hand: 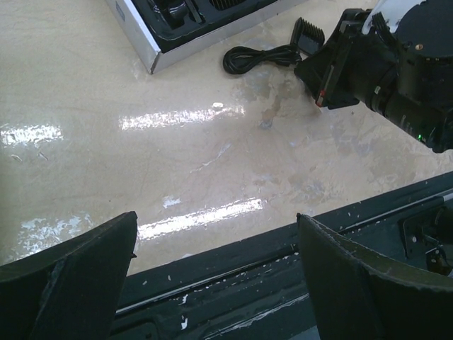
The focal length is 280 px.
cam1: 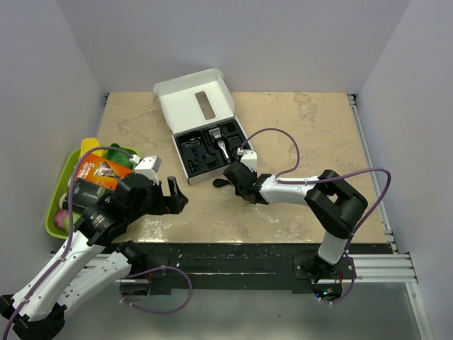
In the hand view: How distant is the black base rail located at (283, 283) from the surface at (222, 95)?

I'd say 26.4 cm.

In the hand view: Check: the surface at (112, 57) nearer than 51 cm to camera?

yes

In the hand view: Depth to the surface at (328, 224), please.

Somewhere near 41.4 cm.

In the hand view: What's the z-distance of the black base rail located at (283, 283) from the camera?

It's roughly 37.8 cm from the lens.

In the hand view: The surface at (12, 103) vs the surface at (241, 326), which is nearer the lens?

The surface at (12, 103) is nearer the lens.

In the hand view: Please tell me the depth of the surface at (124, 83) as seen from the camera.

It's roughly 30.1 cm from the lens.

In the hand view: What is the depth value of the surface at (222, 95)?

Close to 34.5 cm.

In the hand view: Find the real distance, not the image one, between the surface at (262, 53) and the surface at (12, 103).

Close to 27.9 cm.

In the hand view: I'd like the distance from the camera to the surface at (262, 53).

Approximately 35.1 cm.

